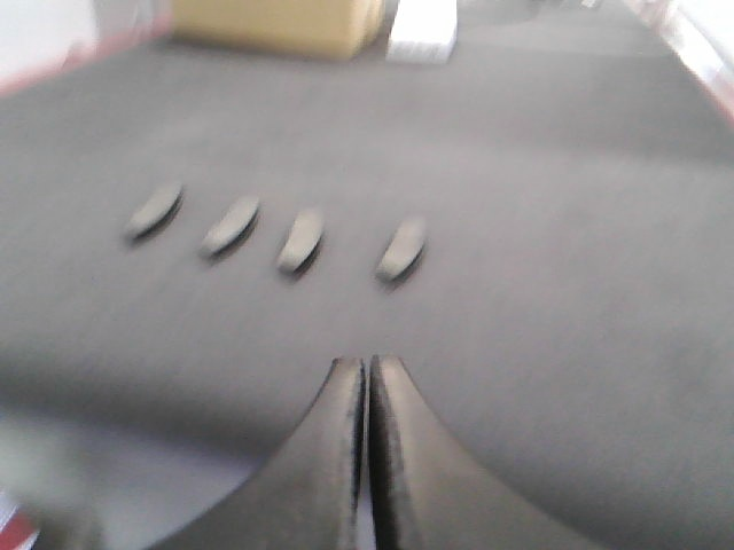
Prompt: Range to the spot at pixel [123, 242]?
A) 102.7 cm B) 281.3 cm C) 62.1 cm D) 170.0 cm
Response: C)

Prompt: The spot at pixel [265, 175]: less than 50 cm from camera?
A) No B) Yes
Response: A)

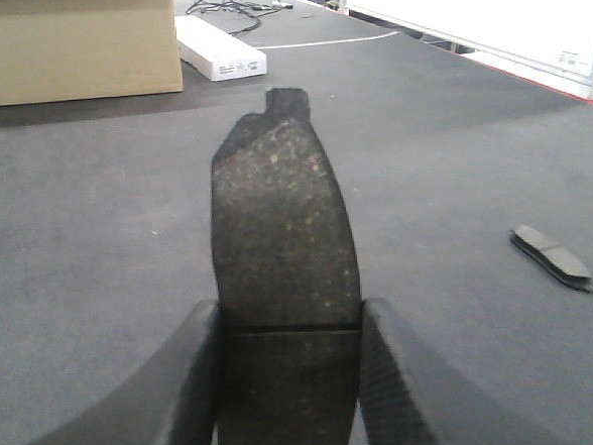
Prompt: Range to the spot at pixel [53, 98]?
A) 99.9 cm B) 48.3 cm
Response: A)

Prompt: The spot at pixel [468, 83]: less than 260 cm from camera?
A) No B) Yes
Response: B)

